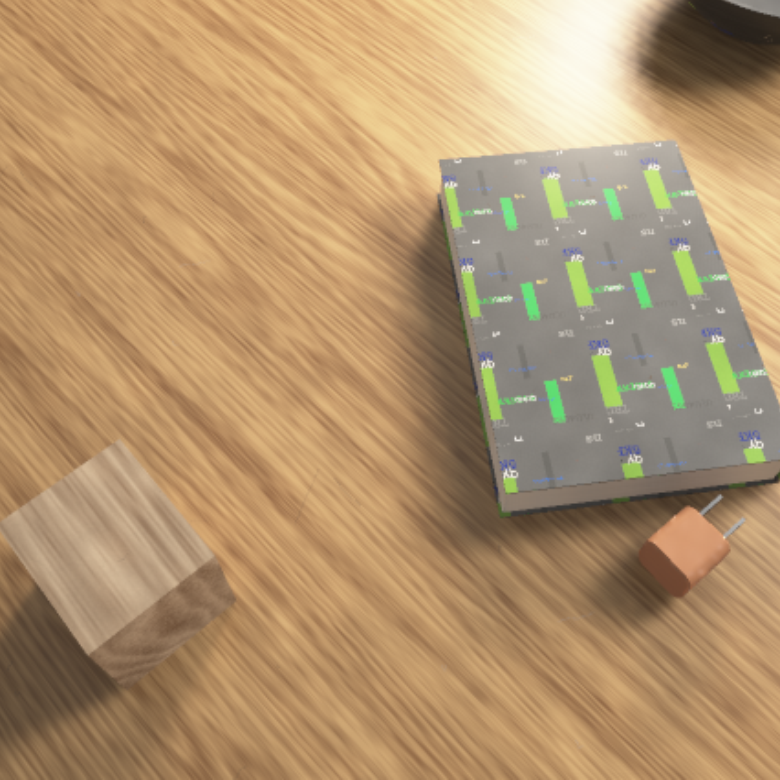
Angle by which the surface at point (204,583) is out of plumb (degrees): 0
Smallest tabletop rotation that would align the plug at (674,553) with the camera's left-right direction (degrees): 38
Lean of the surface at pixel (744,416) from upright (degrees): 90
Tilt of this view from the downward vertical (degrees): 29
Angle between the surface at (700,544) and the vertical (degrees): 90
